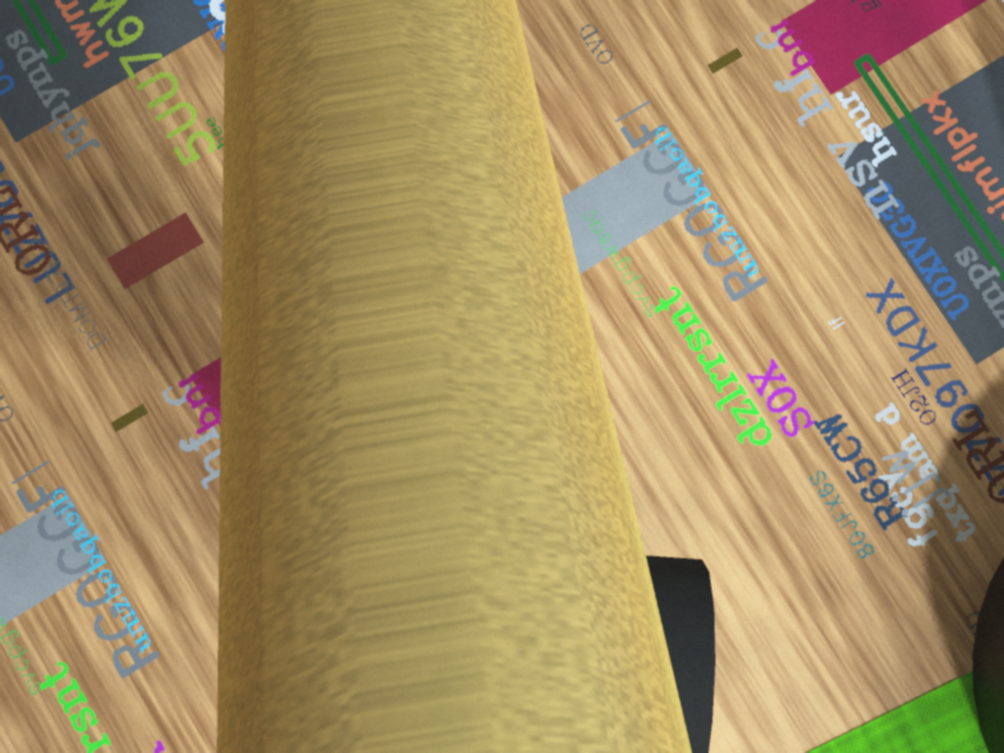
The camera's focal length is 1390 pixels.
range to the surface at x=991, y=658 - 0.51 m.
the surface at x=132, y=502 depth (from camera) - 0.54 m.
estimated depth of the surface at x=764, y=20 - 0.57 m.
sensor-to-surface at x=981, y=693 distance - 0.52 m.
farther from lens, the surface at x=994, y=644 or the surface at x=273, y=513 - The surface at x=994, y=644.
